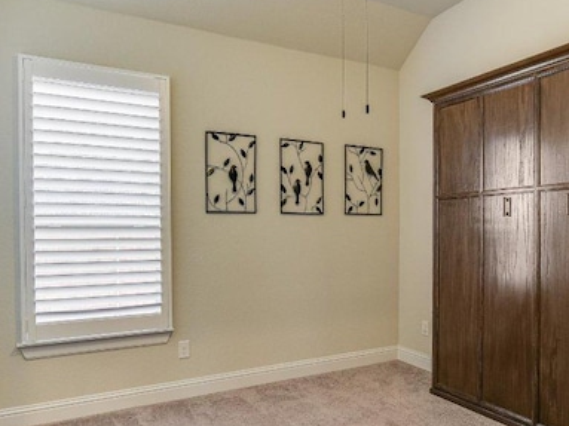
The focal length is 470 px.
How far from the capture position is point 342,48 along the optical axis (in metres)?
4.16

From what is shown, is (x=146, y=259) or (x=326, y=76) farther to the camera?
(x=326, y=76)

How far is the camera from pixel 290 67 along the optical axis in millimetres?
4029

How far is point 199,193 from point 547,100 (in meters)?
2.43

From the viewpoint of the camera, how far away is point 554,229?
2.69 metres

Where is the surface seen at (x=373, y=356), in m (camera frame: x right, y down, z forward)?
(0.83, 1.33, 4.31)

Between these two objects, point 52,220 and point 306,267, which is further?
point 306,267

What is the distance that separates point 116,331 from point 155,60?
1953 mm

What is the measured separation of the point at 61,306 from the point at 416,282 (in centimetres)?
288

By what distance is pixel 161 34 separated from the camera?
11.7 feet

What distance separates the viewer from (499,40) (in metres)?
3.50

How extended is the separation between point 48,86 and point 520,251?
10.5 ft

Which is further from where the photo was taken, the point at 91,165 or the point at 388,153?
the point at 388,153

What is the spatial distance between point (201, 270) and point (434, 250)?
1.79 m

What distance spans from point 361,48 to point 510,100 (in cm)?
161

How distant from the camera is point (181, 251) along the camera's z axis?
3575 mm

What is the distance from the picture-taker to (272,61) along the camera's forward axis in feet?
13.0

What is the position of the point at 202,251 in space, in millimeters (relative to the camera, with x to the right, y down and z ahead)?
(-616, 297, 3650)

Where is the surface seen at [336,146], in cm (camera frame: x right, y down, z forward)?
(47, -59, 421)

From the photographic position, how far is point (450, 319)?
338 centimetres

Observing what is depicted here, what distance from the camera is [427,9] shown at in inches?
157
